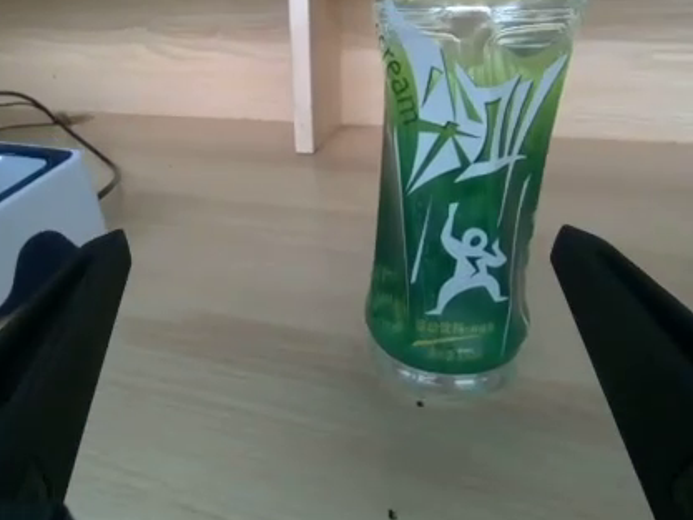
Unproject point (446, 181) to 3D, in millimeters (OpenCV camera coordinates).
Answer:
(33, -26, 187)

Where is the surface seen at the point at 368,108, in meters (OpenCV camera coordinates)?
(0.021, -0.159, 0.586)

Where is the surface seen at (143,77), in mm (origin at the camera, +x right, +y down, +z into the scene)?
(-249, -223, 655)

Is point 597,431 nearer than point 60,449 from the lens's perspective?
No

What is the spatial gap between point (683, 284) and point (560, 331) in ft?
0.304

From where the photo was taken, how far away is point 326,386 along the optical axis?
243mm

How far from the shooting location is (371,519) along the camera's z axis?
7.30 inches

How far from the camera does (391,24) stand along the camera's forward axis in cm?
16.7

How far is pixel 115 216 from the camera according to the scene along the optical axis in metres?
0.408

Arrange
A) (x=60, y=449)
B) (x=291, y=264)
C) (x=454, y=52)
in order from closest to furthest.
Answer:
(x=60, y=449), (x=454, y=52), (x=291, y=264)

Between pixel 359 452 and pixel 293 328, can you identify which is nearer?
pixel 359 452

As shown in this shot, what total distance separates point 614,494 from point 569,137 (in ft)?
1.372

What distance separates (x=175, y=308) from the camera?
298 millimetres

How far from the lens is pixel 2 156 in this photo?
0.331m

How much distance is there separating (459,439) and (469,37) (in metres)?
0.145

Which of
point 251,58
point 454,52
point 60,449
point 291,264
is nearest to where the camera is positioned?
point 60,449

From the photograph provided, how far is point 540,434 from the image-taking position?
0.718 ft

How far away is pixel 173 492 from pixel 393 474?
80 mm

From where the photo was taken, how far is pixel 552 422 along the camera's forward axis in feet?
0.736

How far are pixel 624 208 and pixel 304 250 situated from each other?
230 millimetres

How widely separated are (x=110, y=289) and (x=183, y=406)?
0.144 meters

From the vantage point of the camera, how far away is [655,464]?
0.089 meters

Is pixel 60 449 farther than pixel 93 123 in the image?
No
